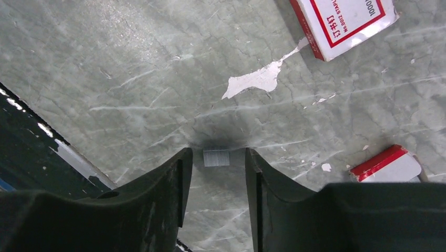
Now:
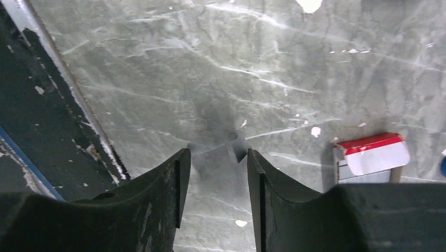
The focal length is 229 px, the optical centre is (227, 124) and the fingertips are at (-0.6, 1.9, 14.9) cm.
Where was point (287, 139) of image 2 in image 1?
[304, 181]
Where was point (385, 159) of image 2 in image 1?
[398, 174]
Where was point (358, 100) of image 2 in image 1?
[349, 131]
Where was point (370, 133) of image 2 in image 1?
[378, 151]
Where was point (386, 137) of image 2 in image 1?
[391, 152]
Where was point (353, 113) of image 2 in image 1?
[351, 142]
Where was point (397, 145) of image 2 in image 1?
[403, 157]
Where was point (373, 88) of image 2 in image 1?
[356, 118]
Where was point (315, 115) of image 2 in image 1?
[318, 156]
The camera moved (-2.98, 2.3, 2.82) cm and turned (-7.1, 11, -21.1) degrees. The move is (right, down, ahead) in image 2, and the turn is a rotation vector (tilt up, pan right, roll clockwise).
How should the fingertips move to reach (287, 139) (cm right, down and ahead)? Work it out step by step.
Same point in image 1: (304, 181)
Lens distortion: small
Without the rotation = (304, 181) rotated by (7.1, -11, 21.1) degrees = (238, 165)
Shift in x = 238 - 287 = -49 px
Pixels from centre = 238 - 227 = 11 px
Depth = (focal length · move right - pixels from centre · move ahead) / shift = (229 · (-2.98) - 11 · 2.82) / (-49) = (-682.42 - 31.02) / (-49) = -713.44 / (-49) = 14.6 cm
Right of the camera = (x - centre x) · depth / focal length = (287 - 227) · 14.6 / 229 = 3.8 cm
Down from the camera = (y - centre y) · depth / focal length = (139 - 124) · 14.6 / 229 = 1.0 cm
From the fingertips = (right, down, depth) - fingertips = (3.8, 1.0, 14.6) - (-0.6, 1.9, 14.9) = (4.4, -0.9, -0.3) cm
Between the fingers? maybe
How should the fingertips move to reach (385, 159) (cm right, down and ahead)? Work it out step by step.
Same point in image 1: (398, 174)
Lens distortion: small
Without the rotation = (398, 174) rotated by (7.1, -11, 21.1) degrees = (315, 185)
Shift in x = 315 - 385 = -70 px
Pixels from centre = 315 - 227 = 88 px
Depth = (focal length · move right - pixels from centre · move ahead) / shift = (229 · (-2.98) - 88 · 2.82) / (-70) = (-682.42 - 248.16) / (-70) = -930.58 / (-70) = 13.3 cm
Right of the camera = (x - centre x) · depth / focal length = (385 - 227) · 13.3 / 229 = 9.2 cm
Down from the camera = (y - centre y) · depth / focal length = (159 - 124) · 13.3 / 229 = 2.0 cm
From the fingertips = (right, down, depth) - fingertips = (9.2, 2.0, 13.3) - (-0.6, 1.9, 14.9) = (9.8, 0.1, -1.6) cm
Between the fingers? no
